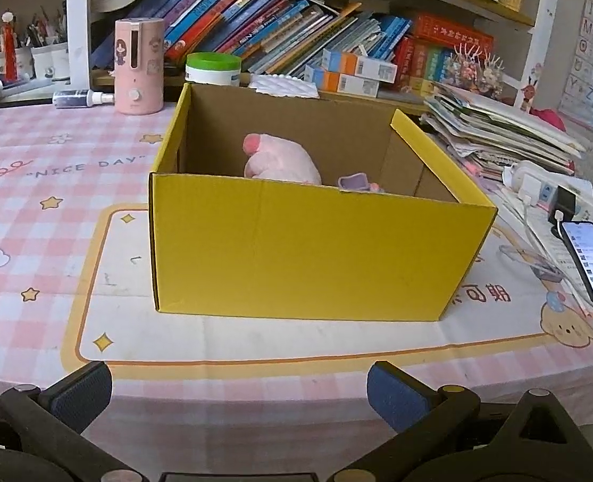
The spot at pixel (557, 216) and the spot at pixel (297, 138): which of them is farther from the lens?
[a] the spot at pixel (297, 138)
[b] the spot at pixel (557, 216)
[b]

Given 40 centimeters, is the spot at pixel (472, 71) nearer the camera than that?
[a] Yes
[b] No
[b]

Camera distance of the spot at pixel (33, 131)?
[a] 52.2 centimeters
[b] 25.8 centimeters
[a]

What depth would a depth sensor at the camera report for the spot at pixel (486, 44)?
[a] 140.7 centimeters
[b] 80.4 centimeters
[b]

